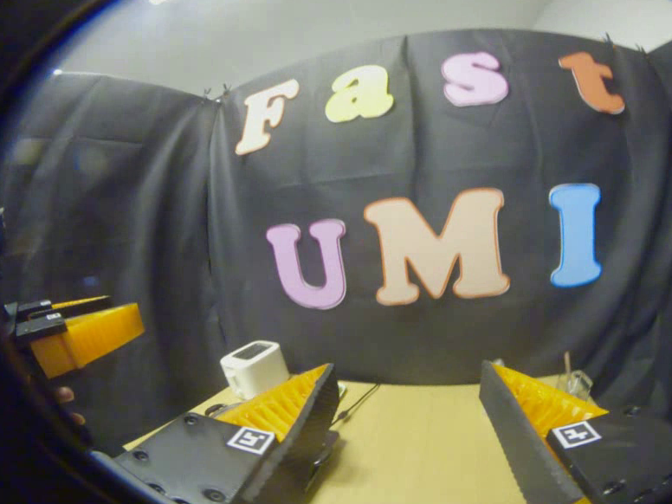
**Question:** i need the depth for the point at <325, 229>
I need it in inches. Digits only.
**Answer:** 32.2

**Question:** Which has more distance from the camera: the point at <227, 192> or the point at <525, 222>?
**Answer:** point at <227, 192>

**Question:** depth of the point at <282, 310>
I need it in inches. Digits only.
**Answer:** 36.3

**Question:** What's the range from the camera to the point at <242, 293> in inches? Digits only.
**Answer:** 39.0

